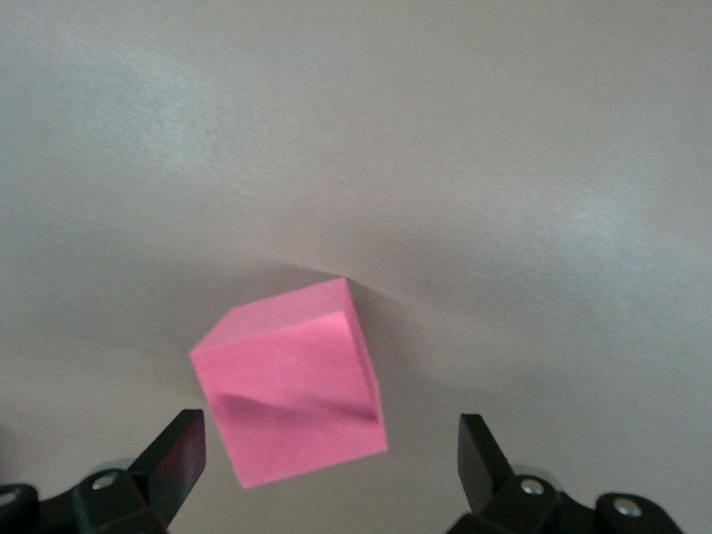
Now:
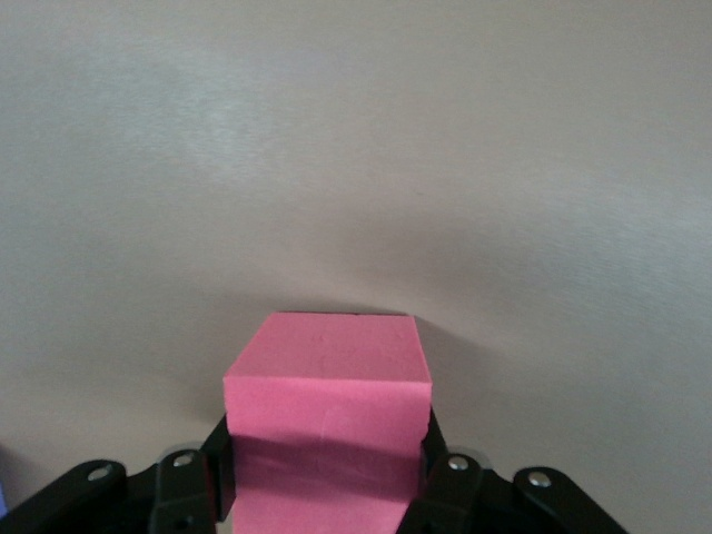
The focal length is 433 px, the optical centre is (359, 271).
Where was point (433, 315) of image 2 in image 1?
[359, 286]
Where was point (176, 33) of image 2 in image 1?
[139, 42]
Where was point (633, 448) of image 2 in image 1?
[525, 397]
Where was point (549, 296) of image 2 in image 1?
[454, 270]
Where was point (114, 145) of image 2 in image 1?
[82, 136]
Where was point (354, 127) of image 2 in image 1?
[291, 126]
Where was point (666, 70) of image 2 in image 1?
[540, 89]
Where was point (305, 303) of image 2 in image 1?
[251, 275]
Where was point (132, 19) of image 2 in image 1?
[100, 28]
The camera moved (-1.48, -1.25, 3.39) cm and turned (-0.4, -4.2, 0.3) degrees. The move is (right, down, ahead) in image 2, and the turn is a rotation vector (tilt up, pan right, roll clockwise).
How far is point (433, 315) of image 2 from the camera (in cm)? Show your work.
In image 1: (359, 286)
Lens distortion: small
With the camera's turn undone = (359, 286) rotated by (0.4, 4.2, -0.3) degrees = (391, 283)
Parallax in x = 391 − 433 = -42 px
Pixels from centre = 391 − 359 = 32 px
Depth = (focal length × move right − pixels from centre × move ahead) ÷ parallax = (433 × (-1.48) − 32 × 3.39) ÷ (-42) = (-640.84 − 108.48) ÷ (-42) = -749.32 ÷ (-42) = 17.8 cm
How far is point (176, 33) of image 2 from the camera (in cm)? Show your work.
In image 1: (139, 42)
Lens distortion: small
With the camera's turn undone = (139, 42) rotated by (0.4, 4.2, -0.3) degrees = (176, 47)
Parallax in y = 47 − 33 = 14 px
Pixels from centre = 47 − 271 = -224 px
Depth = (focal length × move down − pixels from centre × move ahead) ÷ parallax = (433 × (-1.25) − (-224) × 3.39) ÷ 14 = (-541.25 − (-759.36)) ÷ 14 = 218.11 ÷ 14 = 15.6 cm
